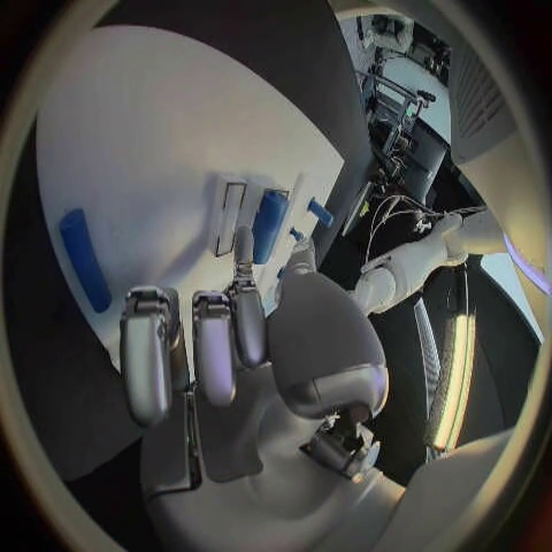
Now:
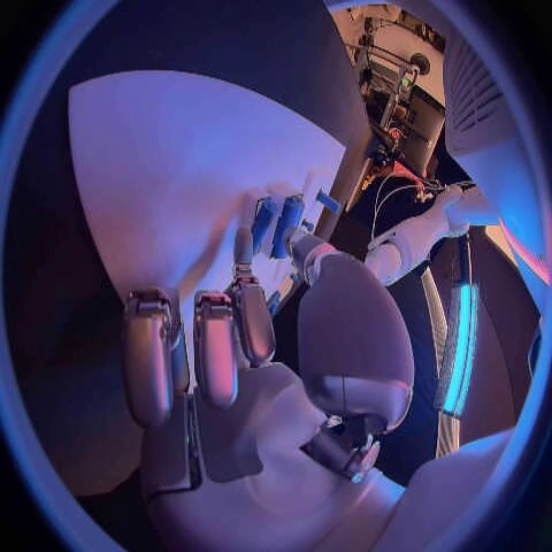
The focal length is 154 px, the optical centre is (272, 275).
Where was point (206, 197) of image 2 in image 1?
[166, 169]
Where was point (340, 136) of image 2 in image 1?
[339, 146]
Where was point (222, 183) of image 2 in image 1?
[187, 157]
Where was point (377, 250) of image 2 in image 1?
[371, 273]
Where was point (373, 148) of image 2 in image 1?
[373, 171]
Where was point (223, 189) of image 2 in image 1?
[189, 164]
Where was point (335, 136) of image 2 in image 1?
[333, 144]
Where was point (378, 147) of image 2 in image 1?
[379, 171]
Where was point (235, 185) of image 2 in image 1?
[204, 163]
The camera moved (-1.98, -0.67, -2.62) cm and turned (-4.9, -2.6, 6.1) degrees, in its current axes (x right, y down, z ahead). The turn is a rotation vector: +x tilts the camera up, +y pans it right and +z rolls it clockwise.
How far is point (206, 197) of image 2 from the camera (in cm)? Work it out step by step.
Match in image 1: (166, 169)
Lens distortion: too large to triangulate
Depth ≈ 9.6 cm
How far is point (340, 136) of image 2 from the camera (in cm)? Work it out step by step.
Match in image 1: (339, 146)
Lens distortion: too large to triangulate
Depth ≈ 22.3 cm
